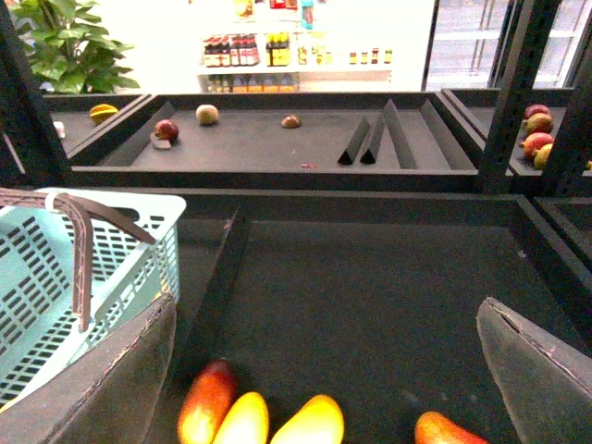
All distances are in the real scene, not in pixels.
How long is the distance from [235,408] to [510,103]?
716 mm

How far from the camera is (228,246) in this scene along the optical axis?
722 mm

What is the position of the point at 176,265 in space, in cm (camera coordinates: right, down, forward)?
(-19.2, 6.3, 58.9)

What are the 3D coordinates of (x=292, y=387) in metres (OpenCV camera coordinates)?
(-0.005, 0.224, 0.512)

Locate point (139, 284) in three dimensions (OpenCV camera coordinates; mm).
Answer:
(-206, 76, 481)

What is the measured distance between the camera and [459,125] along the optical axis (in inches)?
45.20

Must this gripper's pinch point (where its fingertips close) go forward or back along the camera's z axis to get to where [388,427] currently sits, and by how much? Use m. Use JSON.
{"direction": "forward", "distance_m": 0.362}

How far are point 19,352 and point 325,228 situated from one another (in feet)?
1.952

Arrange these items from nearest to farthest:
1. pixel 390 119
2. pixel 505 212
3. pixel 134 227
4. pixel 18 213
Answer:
pixel 134 227 < pixel 18 213 < pixel 505 212 < pixel 390 119

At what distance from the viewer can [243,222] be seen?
0.819 metres

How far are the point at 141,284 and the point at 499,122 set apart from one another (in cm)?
71.9

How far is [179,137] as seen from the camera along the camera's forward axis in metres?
1.327

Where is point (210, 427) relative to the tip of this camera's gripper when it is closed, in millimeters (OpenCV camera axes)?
(-108, 212, 326)

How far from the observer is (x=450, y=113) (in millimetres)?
1239

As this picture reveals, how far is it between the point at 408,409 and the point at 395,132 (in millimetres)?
981

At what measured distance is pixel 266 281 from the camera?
0.697 meters

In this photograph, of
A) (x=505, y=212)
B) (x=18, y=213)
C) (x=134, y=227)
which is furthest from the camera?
(x=505, y=212)

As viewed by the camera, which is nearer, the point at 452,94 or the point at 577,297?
the point at 577,297

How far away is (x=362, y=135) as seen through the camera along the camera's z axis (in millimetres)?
1248

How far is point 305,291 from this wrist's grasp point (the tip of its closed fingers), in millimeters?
580

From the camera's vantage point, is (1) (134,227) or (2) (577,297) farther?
(2) (577,297)

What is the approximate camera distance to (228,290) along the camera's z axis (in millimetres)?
674

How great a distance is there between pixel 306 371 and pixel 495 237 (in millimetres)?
523

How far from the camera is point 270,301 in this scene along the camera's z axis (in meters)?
0.656

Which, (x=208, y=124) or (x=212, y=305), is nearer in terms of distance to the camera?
(x=212, y=305)

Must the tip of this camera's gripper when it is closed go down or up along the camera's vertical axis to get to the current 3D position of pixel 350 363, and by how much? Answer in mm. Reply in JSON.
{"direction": "down", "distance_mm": 180}

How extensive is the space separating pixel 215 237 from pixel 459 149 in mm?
737
